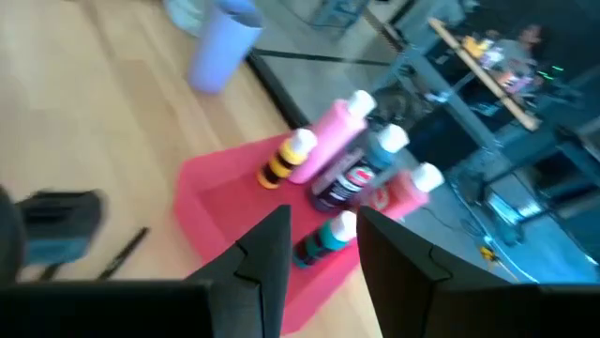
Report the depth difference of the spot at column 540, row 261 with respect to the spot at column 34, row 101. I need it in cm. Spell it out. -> Two hundred fifty-nine centimetres.
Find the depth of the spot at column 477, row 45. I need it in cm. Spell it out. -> Two hundred fifty centimetres.
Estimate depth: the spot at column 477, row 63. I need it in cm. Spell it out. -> Two hundred forty-nine centimetres.
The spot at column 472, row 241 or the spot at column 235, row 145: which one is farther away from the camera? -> The spot at column 472, row 241.
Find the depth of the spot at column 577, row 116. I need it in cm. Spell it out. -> Two hundred sixty-four centimetres.
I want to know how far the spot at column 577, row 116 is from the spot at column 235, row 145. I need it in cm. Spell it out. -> Three hundred thirty-nine centimetres.
